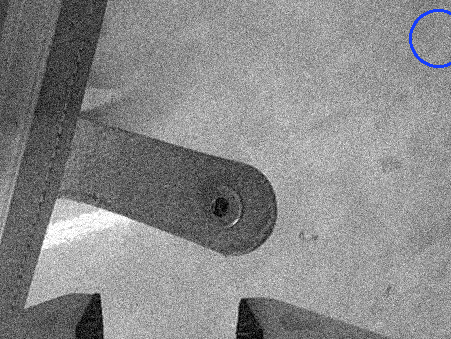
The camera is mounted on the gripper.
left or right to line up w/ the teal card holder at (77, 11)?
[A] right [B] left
[B] left
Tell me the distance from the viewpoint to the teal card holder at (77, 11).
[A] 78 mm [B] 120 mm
[B] 120 mm
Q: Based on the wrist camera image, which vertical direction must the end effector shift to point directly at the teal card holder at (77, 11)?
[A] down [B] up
[B] up
